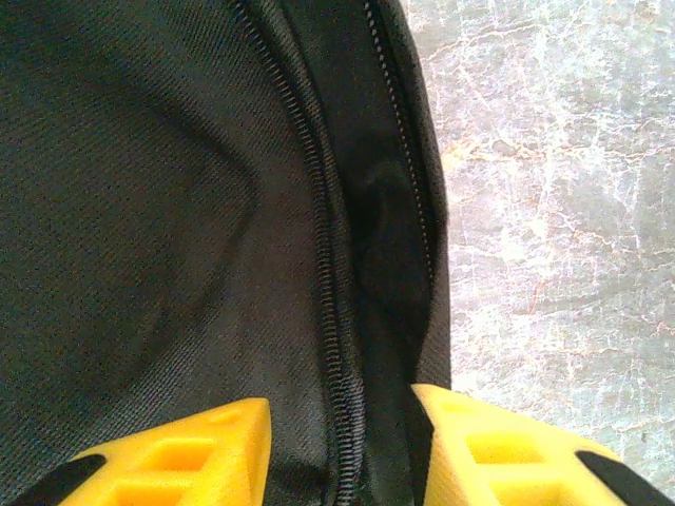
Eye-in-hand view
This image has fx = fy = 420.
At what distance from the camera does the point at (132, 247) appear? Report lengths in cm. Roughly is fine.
16 centimetres
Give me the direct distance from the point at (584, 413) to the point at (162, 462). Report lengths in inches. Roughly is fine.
11 inches
